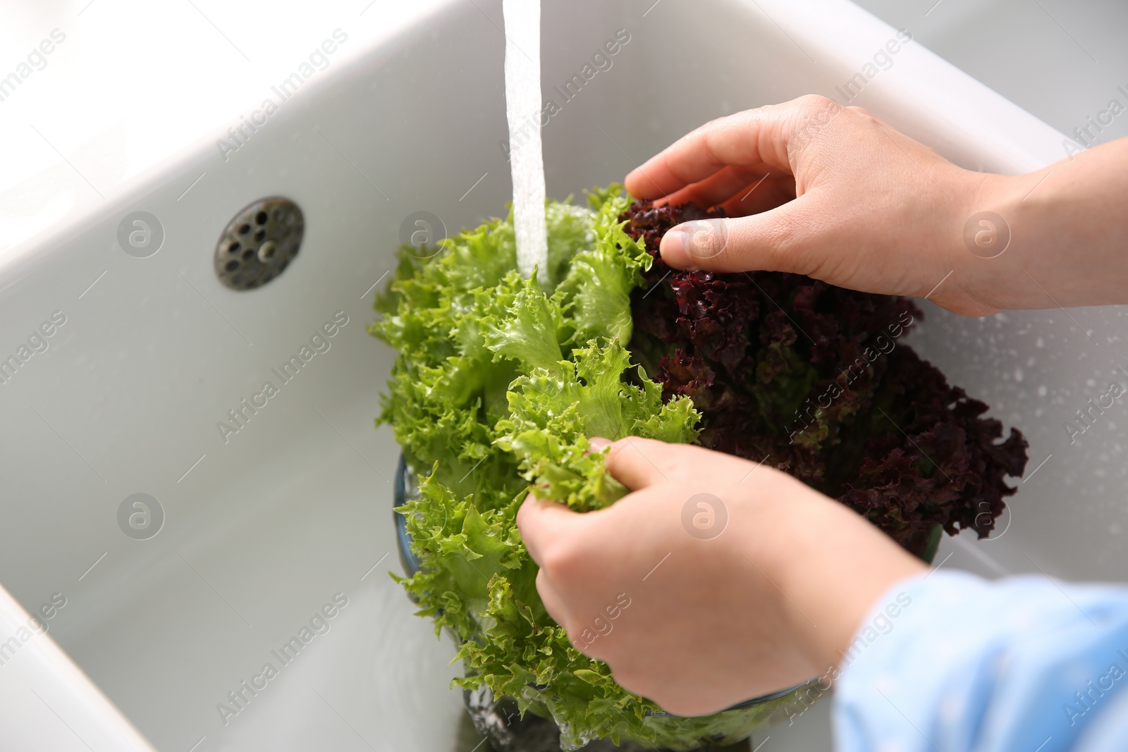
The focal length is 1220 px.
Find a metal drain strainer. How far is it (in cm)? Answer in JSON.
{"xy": [259, 242], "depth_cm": 50.3}
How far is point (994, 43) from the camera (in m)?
0.62
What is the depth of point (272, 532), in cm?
56.0
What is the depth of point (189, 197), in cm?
46.8
